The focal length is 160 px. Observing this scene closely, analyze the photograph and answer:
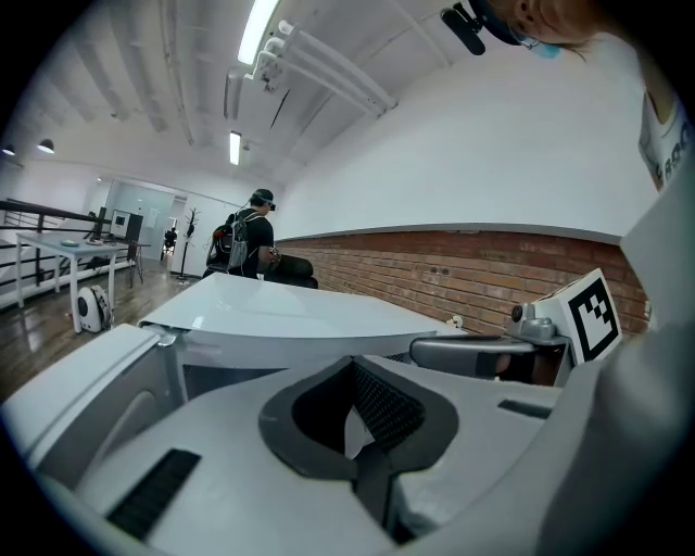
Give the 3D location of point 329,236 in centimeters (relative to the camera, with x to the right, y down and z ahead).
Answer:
(-21.3, -44.5, 179.5)

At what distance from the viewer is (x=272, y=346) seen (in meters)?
0.121

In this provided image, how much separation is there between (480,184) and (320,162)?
2.484 meters

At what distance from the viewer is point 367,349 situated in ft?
0.575

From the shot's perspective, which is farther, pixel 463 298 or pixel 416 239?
pixel 416 239

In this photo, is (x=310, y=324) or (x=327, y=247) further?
(x=327, y=247)

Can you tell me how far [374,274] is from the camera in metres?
1.262

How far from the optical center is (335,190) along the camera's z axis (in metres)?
1.741

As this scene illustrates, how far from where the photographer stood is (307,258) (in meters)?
2.275

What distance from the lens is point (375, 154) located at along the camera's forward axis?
128.2 centimetres

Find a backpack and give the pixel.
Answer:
[237, 248]

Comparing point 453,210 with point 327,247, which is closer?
point 453,210

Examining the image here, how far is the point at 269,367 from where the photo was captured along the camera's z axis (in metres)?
0.123

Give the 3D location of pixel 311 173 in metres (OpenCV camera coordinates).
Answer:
(-0.666, -1.829, 2.603)

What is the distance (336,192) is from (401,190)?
3.076ft

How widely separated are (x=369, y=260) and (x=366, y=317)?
1.103 meters

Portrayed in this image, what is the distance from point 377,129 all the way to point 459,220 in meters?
1.394

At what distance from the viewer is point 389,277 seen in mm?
1140
